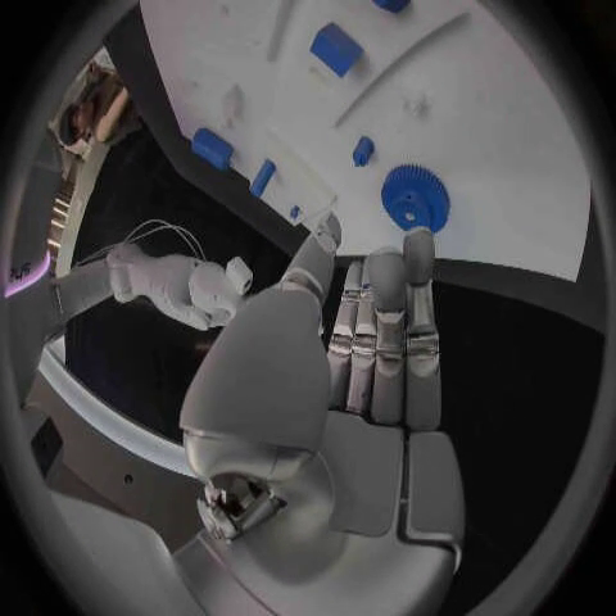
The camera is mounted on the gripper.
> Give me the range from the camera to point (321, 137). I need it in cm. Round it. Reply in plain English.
The range from the camera to point (321, 137) is 13 cm.
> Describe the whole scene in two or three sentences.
A grey robotic hand with jointed fingers reaches toward a white surface holding several blue parts, including a gear and some block-like and rod-like pieces. Another pale robotic hand or arm part is visible on the left over a dark area. The view is round and distorted, as if through a fisheye lens.
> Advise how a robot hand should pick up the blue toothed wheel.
Grip it gently by opposite edges.
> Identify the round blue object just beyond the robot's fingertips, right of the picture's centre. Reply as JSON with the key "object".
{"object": "gear"}
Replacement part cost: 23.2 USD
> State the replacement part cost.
23.2 USD
